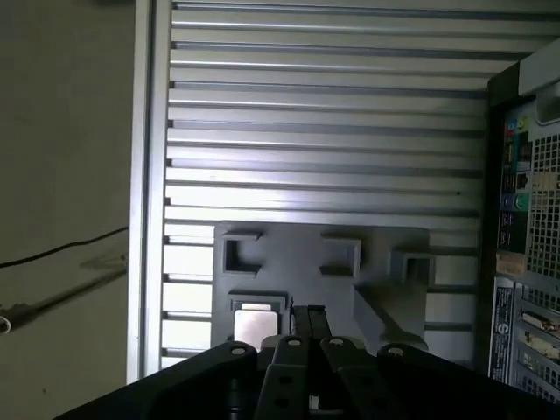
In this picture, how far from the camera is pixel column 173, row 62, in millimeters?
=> Approximately 352 mm.
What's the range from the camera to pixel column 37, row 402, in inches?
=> Somewhere near 48.2 in.
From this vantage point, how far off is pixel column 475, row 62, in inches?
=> That's 13.5 in.
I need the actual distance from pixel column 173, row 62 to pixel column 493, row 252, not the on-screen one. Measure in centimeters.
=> Roughly 37.0 cm in a straight line.
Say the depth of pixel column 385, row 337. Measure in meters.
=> Roughly 0.218 m from the viewpoint.
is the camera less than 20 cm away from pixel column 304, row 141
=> no
